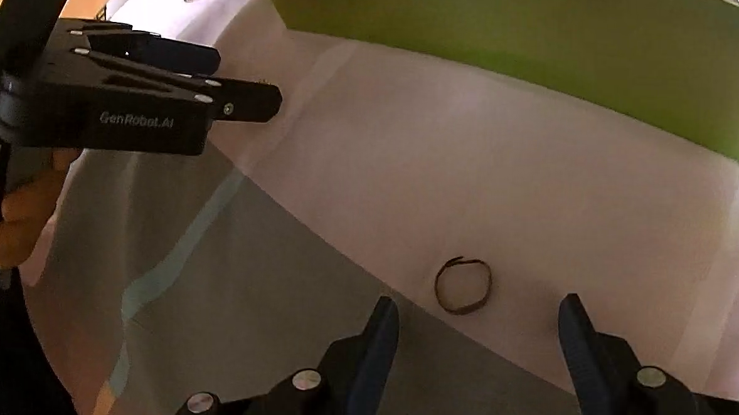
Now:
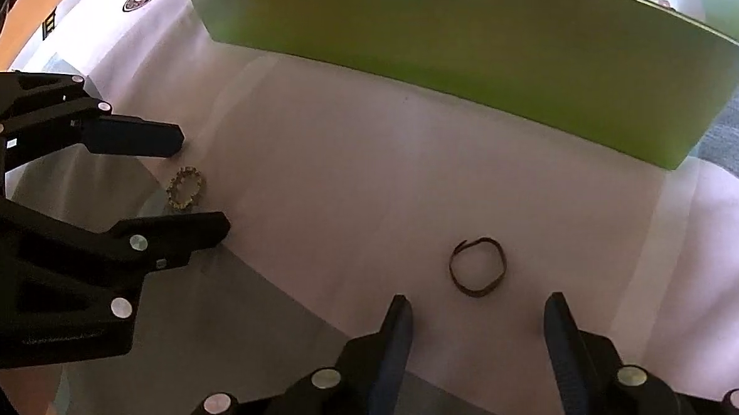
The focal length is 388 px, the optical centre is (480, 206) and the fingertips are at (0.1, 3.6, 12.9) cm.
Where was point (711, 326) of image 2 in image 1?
out of view
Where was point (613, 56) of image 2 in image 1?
[688, 50]
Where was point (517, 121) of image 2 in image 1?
[600, 112]
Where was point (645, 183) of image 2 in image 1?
[722, 177]
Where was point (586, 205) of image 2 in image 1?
[666, 196]
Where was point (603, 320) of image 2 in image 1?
[682, 310]
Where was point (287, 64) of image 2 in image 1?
[367, 52]
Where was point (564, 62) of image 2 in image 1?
[641, 54]
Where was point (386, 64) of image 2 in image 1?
[467, 52]
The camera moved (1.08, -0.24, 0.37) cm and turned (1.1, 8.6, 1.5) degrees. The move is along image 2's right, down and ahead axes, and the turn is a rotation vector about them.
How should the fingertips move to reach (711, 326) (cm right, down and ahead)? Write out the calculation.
Match in image 1: out of view, so can't triangulate
Depth by eye ≈ 12.4 cm
Right of the camera ≈ 8.8 cm
Down from the camera ≈ 4.6 cm
From the fingertips = (right, down, depth) - fingertips = (8.8, 4.6, 12.4) - (0.1, 3.6, 12.9) = (8.7, 1.0, -0.5) cm
Between the fingers? no
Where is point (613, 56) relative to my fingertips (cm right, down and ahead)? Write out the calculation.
Match in image 1: (688, 50)
Lens distortion: too large to triangulate
Depth by eye ≈ 11.5 cm
Right of the camera ≈ 4.4 cm
Down from the camera ≈ -4.9 cm
From the fingertips = (right, down, depth) - fingertips = (4.4, -4.9, 11.5) - (0.1, 3.6, 12.9) = (4.3, -8.5, -1.4) cm
Between the fingers? no
